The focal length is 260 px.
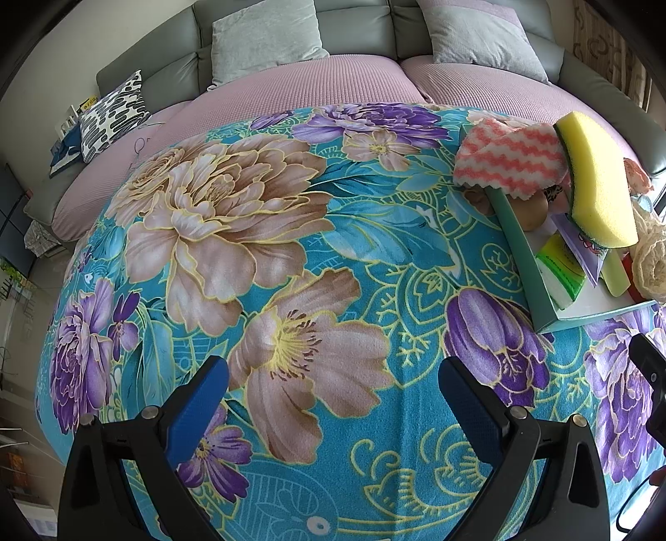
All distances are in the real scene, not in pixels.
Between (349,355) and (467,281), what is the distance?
0.099m

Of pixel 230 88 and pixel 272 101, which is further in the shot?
pixel 230 88

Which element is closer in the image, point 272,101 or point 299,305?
point 299,305

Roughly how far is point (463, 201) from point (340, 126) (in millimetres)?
193

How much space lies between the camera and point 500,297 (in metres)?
0.156

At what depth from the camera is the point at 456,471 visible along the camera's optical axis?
10.9 cm

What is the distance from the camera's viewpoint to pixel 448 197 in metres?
0.204

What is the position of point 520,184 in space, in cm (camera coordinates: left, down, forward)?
(-15.0, -8.0, 15.0)

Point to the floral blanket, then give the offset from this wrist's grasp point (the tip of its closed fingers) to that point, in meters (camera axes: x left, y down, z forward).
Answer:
(258,232), offset (0.064, -0.082, 0.085)

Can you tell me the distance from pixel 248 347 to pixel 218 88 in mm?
813

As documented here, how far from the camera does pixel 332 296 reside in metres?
0.178

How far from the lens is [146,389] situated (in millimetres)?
160

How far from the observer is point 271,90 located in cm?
42.3

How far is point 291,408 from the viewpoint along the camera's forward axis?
0.144 m

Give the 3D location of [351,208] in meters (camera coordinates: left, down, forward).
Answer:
(-0.017, -0.067, 0.211)

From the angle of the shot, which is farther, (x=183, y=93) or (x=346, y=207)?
(x=183, y=93)

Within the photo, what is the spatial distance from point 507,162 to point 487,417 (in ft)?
0.630

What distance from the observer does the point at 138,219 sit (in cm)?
26.1
